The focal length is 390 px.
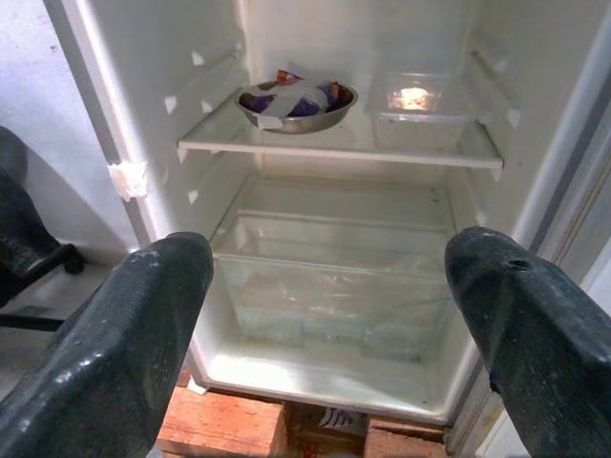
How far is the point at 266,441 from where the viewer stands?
0.648 metres

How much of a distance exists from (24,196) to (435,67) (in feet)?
2.829

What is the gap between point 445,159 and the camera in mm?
441

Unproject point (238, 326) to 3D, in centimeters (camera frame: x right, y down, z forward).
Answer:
(-13.4, 18.6, 72.8)

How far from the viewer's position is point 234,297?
26.80 inches

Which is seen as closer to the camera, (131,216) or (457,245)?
(457,245)

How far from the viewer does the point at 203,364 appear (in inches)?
26.03

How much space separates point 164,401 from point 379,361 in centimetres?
67.5

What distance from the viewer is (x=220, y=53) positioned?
58.0 centimetres

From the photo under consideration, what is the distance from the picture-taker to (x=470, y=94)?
1.727 ft

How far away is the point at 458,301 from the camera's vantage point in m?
0.097

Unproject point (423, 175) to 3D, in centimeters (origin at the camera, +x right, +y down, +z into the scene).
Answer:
(22.2, -10.4, 74.6)

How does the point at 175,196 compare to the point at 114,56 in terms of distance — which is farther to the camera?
the point at 175,196

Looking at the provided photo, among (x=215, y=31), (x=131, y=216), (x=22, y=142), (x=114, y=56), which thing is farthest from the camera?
(x=22, y=142)

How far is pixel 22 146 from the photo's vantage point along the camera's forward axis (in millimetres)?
991

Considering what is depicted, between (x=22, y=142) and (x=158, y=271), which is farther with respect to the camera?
(x=22, y=142)

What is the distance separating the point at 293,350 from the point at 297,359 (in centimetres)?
1.9

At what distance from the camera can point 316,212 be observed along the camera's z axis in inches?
27.79

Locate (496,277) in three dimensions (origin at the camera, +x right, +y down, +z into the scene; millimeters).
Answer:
(39, 10, 79)

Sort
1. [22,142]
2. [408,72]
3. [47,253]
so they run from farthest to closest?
[22,142]
[47,253]
[408,72]

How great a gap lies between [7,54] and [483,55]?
3.282ft

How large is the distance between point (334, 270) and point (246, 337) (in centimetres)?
26.3

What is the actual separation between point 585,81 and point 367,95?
0.243 m
